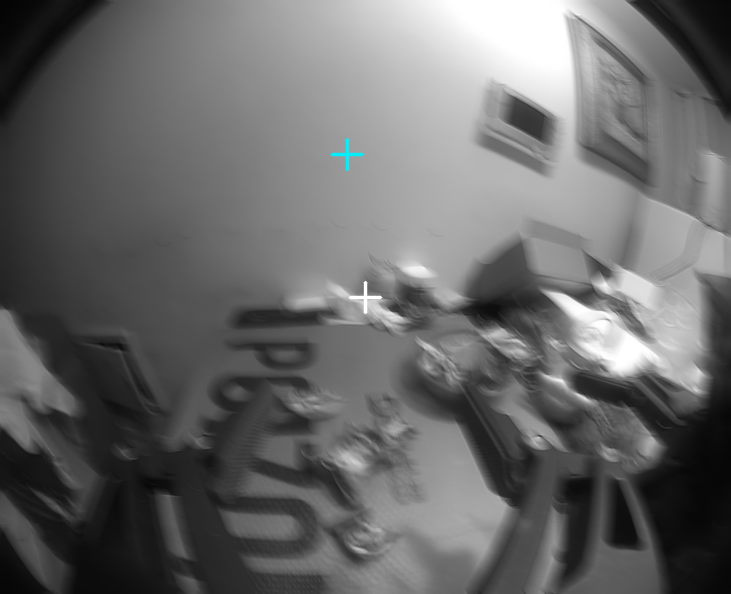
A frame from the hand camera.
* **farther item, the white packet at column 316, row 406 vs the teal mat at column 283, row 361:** teal mat
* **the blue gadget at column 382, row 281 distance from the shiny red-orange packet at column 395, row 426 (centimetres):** 34.8
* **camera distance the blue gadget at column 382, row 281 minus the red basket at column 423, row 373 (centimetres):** 21.4
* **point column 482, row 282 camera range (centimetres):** 66.4
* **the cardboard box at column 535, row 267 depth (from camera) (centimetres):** 48.0
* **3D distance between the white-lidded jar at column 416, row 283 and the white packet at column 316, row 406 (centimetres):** 37.8
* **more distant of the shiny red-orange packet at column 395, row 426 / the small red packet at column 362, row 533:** shiny red-orange packet
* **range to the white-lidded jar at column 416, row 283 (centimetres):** 63.6
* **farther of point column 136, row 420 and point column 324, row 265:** point column 136, row 420
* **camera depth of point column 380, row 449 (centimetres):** 30.4
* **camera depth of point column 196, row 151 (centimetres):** 48.2
